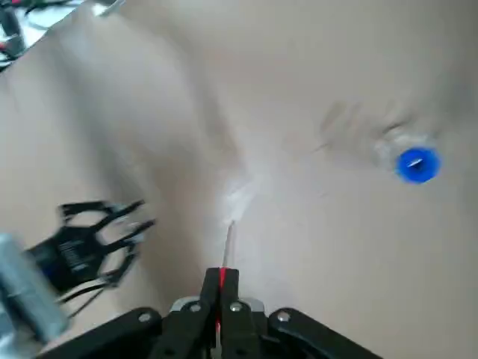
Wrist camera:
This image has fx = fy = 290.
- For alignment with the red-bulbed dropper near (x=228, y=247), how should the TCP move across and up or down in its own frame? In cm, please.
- 1.3 cm to the left and 10.7 cm down.
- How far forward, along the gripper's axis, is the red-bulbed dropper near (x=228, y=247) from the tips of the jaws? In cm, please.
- Approx. 35.2 cm.
